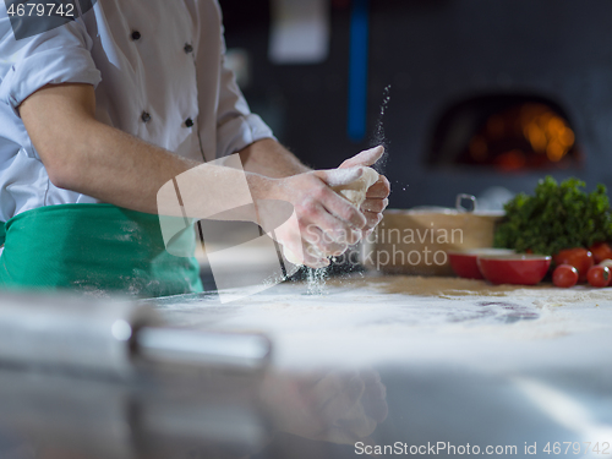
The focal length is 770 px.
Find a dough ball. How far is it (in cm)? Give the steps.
Position in the image: (358, 187)
Edge pixels: (345, 197), (377, 173)
Size in the image = sqrt((377 - 345)^2 + (197 - 173)^2) = 40 px
Physical size ≈ 6.4 cm
Depth = focal length * physical size / size in the image = 770 * 6.4 / 40 = 123.2 cm
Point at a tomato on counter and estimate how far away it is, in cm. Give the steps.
Position in the image: (575, 260)
Edge pixels: (557, 253), (591, 266)
Size in the image = sqrt((591 - 557)^2 + (266 - 253)^2) = 36 px
Physical size ≈ 7.2 cm
Depth = focal length * physical size / size in the image = 770 * 7.2 / 36 = 154.0 cm
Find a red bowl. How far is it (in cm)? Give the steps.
Position in the image: (514, 268)
Edge pixels: (480, 268), (547, 268)
Size in the image = 547 - 480 = 67 px
Physical size ≈ 12.5 cm
Depth = focal length * physical size / size in the image = 770 * 12.5 / 67 = 143.7 cm
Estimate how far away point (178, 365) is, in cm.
82.4
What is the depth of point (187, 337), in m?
0.822
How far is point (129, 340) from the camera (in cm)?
82.8
